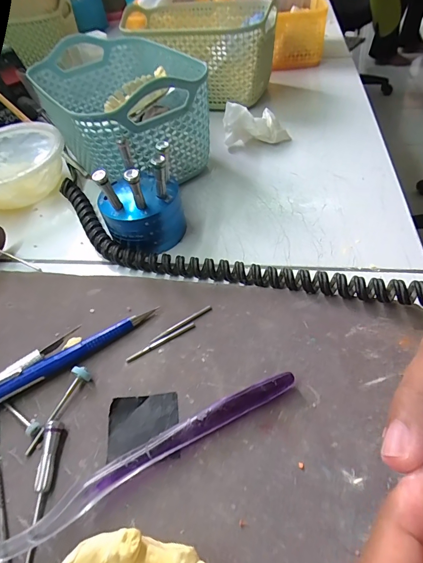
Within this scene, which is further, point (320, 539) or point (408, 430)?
point (320, 539)

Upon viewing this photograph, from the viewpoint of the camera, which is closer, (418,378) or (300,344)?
(418,378)

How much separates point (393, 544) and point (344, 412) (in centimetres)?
7.8

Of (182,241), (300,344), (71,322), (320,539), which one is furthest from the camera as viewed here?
(182,241)

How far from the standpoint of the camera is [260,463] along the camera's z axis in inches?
6.30

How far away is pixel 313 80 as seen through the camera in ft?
1.397

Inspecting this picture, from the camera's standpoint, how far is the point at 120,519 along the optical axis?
0.152 meters

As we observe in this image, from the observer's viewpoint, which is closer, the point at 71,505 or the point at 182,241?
the point at 71,505

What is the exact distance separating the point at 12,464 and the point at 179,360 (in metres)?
0.094

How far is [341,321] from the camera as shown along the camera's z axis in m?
0.203

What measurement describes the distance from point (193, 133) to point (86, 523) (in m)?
0.261

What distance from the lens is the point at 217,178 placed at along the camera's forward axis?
0.317m

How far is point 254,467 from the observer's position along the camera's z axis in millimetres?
159

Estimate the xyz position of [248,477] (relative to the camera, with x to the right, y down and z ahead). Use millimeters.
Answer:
(16, 87, 157)

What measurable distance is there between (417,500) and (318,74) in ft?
1.565

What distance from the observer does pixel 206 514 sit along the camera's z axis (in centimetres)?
15.0

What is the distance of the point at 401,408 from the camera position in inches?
4.54

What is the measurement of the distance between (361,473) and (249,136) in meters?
0.294

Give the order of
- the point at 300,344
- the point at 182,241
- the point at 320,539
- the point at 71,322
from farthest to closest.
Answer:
the point at 182,241, the point at 71,322, the point at 300,344, the point at 320,539

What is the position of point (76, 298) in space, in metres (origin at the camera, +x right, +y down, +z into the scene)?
(-0.091, 0.011, 0.237)

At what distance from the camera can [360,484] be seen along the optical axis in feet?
0.493

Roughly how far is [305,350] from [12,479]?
15.9 cm

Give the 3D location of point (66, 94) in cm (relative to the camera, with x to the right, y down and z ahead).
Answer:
(-14.7, -19.0, 34.8)
